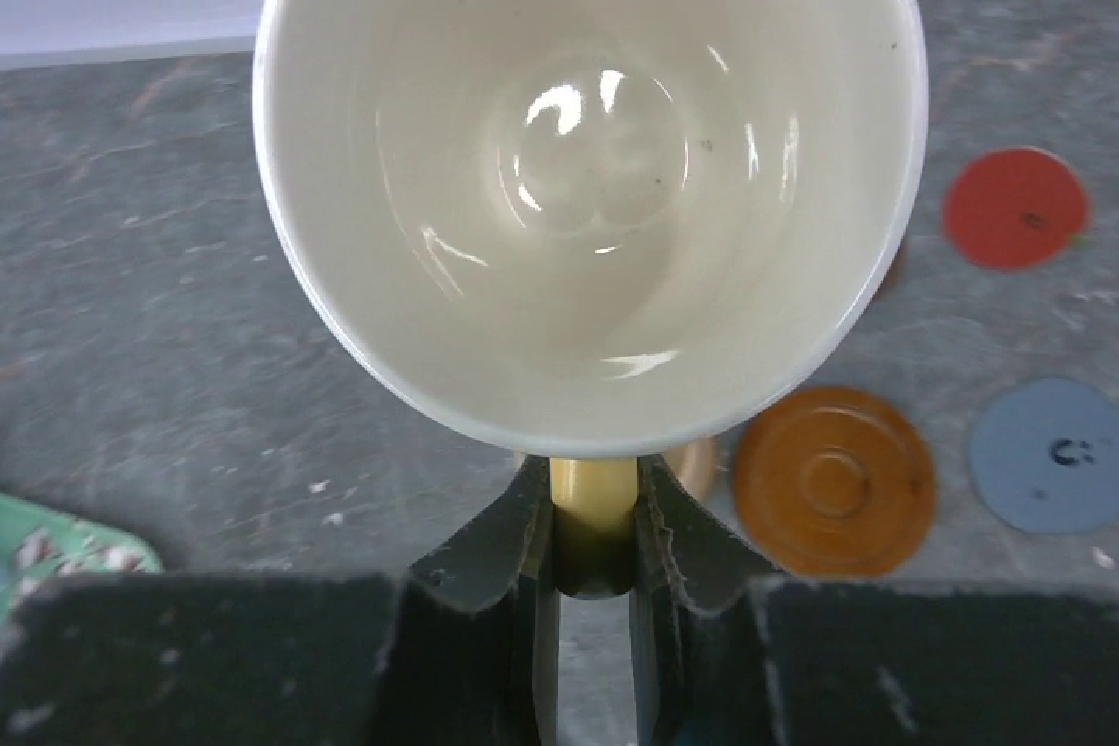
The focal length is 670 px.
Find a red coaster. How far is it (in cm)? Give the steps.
Pixel: (1017, 201)
Edges: (958, 248), (1068, 169)
Span in the image = √((1068 - 958)² + (248 - 169)²) = 135 px
Physical span ≈ 8.5 cm
Depth = focal length × physical span / span in the image = 670 × 8.5 / 135 = 42.2 cm
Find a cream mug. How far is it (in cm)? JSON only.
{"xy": [591, 185], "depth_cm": 11.2}
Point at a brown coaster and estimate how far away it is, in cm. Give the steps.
Pixel: (833, 465)
Edges: (734, 481), (933, 481)
Span in the image = 933 - 734 = 199 px
Physical span ≈ 10.6 cm
Depth = focal length × physical span / span in the image = 670 × 10.6 / 199 = 35.7 cm
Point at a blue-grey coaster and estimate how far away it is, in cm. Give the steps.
Pixel: (1054, 465)
Edges: (1052, 378), (1052, 532)
Span in the image = 532 - 378 = 154 px
Physical span ≈ 8.5 cm
Depth = focal length × physical span / span in the image = 670 × 8.5 / 154 = 37.0 cm
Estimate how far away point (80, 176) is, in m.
0.53
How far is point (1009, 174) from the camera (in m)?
0.41
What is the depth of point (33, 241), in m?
0.52
